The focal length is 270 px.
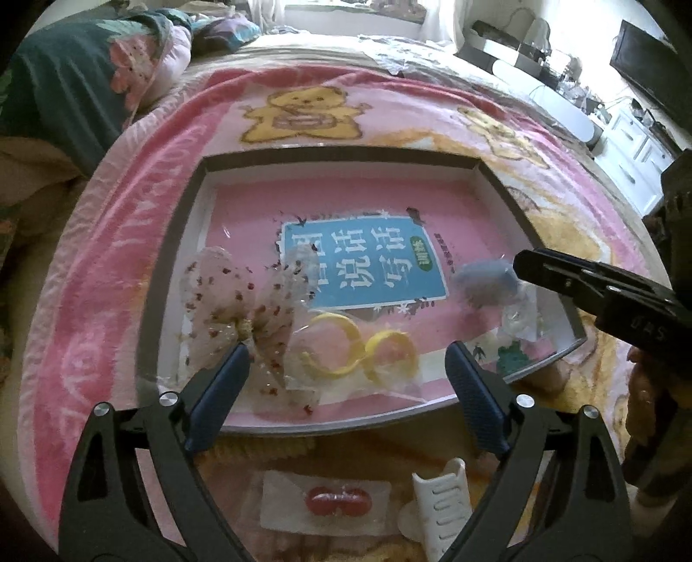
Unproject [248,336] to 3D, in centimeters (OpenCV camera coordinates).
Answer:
(-5.4, 3.4, 13.9)

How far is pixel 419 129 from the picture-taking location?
0.354 metres

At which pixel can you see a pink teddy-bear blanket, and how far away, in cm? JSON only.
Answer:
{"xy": [143, 208], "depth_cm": 21.9}

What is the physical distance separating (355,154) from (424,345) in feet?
0.617

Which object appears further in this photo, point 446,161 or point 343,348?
point 446,161

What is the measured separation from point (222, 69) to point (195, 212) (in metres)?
0.439

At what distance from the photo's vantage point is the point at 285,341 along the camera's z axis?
13.9 centimetres

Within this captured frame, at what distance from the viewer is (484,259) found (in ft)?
0.713

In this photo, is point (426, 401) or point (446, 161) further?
point (446, 161)

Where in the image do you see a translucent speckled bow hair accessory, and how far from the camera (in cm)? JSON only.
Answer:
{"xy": [242, 303], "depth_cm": 14.7}

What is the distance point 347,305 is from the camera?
181mm

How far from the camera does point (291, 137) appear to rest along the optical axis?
299mm

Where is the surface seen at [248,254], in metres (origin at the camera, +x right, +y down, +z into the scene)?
(-0.075, -0.016, 0.198)

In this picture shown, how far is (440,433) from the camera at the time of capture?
0.138 meters

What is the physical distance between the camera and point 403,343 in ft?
0.490

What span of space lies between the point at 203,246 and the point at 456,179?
0.888 ft

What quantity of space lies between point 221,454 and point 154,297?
104 mm

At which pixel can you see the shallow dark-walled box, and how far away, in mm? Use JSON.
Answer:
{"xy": [346, 157], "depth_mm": 245}

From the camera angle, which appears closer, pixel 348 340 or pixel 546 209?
pixel 348 340

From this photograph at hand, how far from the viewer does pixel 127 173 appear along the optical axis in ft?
0.798
